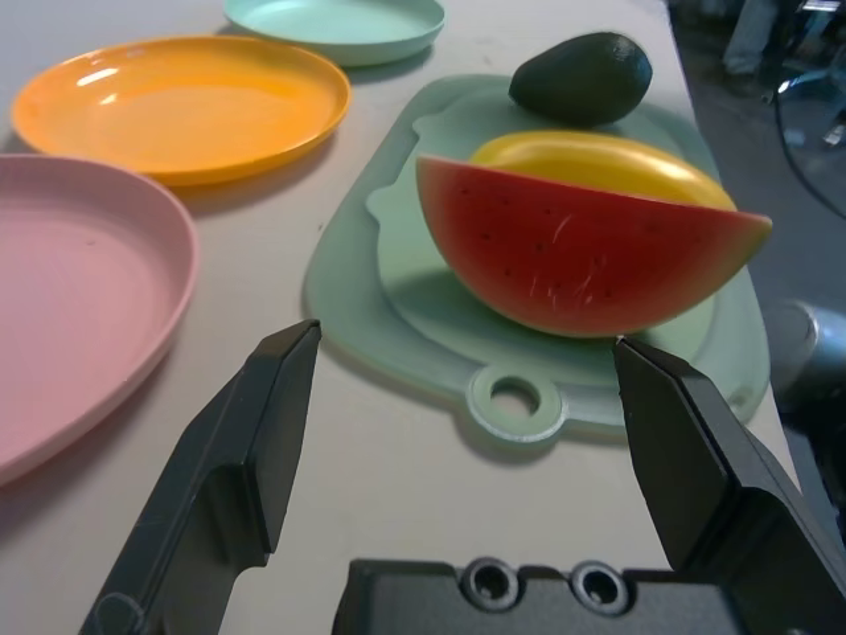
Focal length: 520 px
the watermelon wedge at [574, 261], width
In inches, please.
2.2 inches
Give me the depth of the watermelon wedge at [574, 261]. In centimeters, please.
19.1 centimeters
